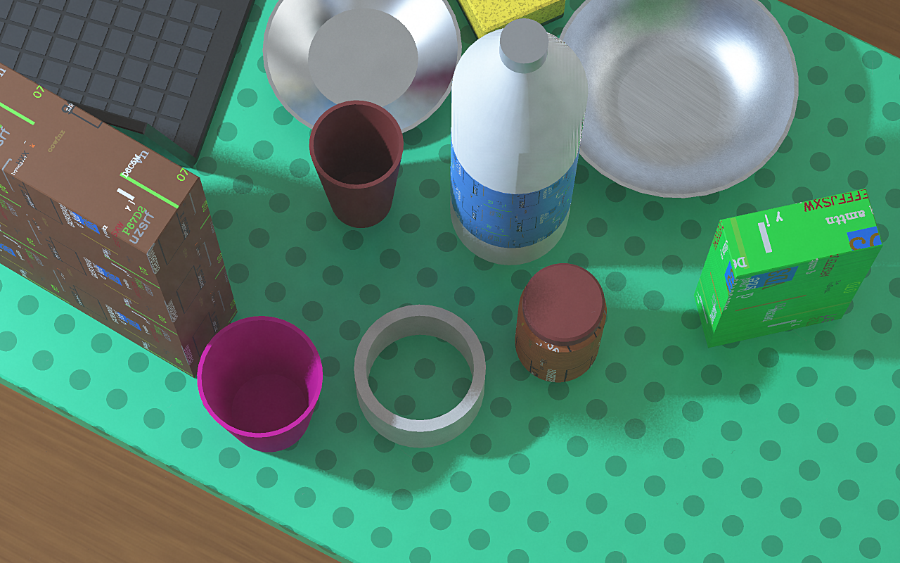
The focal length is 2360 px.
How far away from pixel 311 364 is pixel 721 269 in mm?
289

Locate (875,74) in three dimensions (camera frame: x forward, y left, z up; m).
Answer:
(1.779, -0.320, 0.156)

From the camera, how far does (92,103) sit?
1.755 metres

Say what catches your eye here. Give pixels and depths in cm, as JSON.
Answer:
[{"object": "cup", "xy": [357, 158], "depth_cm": 172.9}, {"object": "bottle", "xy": [515, 142], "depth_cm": 150.4}]

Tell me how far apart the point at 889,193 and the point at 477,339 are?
0.335 metres

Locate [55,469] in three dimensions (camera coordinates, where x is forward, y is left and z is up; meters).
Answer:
(2.627, 0.439, -0.209)

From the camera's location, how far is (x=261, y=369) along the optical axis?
169.3 centimetres

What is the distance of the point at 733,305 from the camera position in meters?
1.618

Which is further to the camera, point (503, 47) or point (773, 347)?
point (773, 347)

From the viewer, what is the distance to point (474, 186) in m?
1.600

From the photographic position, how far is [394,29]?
70.23 inches

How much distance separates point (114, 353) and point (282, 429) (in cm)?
18.1

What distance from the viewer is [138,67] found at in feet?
5.787

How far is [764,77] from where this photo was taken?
175.5 cm

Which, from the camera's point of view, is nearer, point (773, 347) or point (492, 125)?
point (492, 125)

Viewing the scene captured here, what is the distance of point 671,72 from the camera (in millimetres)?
1775

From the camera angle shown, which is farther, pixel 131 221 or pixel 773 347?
pixel 773 347

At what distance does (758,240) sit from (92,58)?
20.96 inches
